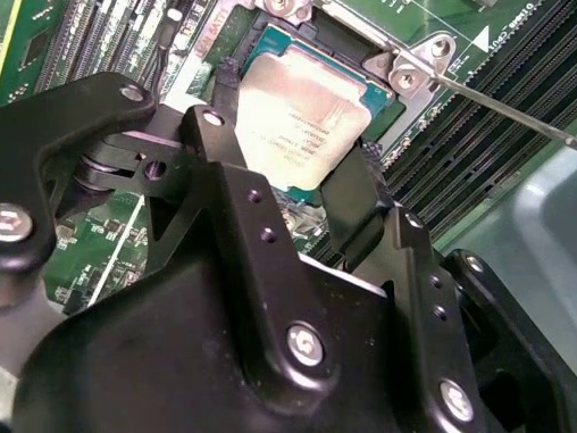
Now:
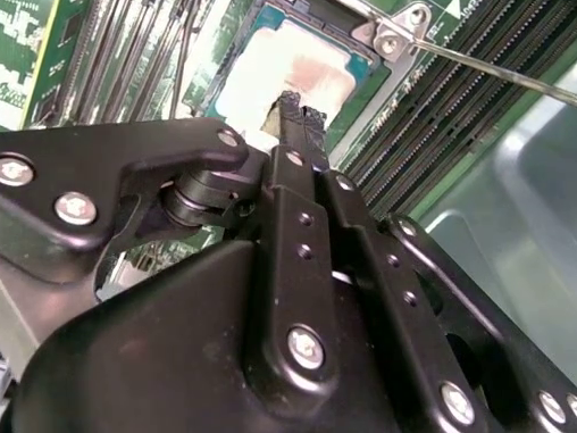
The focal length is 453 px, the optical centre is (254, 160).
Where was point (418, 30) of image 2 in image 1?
[440, 63]
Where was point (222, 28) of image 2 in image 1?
[214, 52]
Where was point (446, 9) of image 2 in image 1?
[473, 41]
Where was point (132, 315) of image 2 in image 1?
on the gripper
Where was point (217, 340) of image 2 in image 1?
on the gripper
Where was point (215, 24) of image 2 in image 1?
[206, 47]
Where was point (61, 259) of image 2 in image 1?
on the gripper
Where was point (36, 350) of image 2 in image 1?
on the gripper
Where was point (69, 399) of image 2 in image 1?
on the gripper
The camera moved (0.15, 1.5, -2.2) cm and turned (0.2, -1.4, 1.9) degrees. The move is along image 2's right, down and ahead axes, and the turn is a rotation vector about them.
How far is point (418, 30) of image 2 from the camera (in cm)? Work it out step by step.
Match in image 1: (440, 63)
Lens distortion: small
With the camera's turn undone = (440, 63) rotated by (-0.2, 1.4, -1.9) degrees = (450, 57)
Parallax in x = 450 - 418 = 32 px
Pixels from centre = 450 - 254 = 196 px
Depth = (focal length * move right - pixels from centre * move ahead) / parallax = (453 * 0.15 - 196 * (-2.2)) / 32 = (67.95 - (-431.2)) / 32 = 499.15 / 32 = 15.6 cm
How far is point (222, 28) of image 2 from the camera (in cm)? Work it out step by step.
Match in image 1: (214, 52)
Lens distortion: small
With the camera's turn undone = (214, 52) rotated by (-0.2, 1.4, -1.9) degrees = (222, 55)
Parallax in y = 55 - 28 = 27 px
Pixels from centre = 55 - 160 = -105 px
Depth = (focal length * move down - pixels from centre * move ahead) / parallax = (453 * 1.5 - (-105) * (-2.2)) / 27 = (679.5 - 231) / 27 = 448.5 / 27 = 16.6 cm
